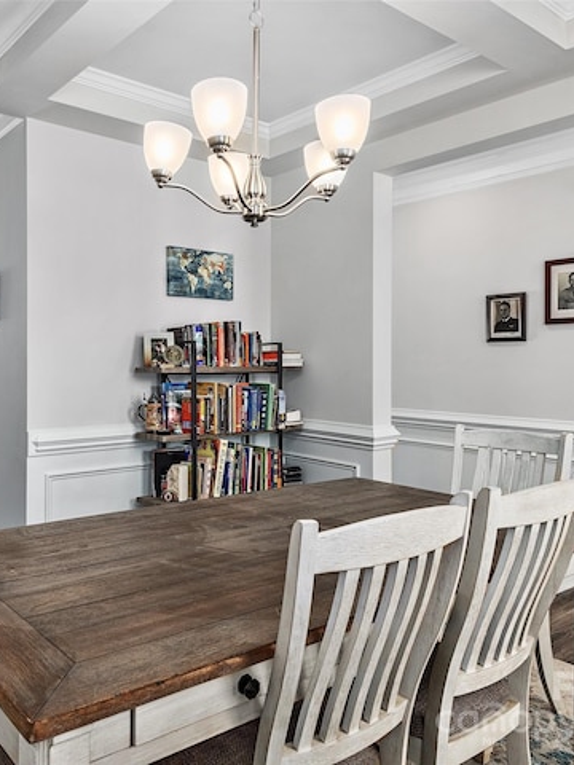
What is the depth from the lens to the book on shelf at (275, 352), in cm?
404.7
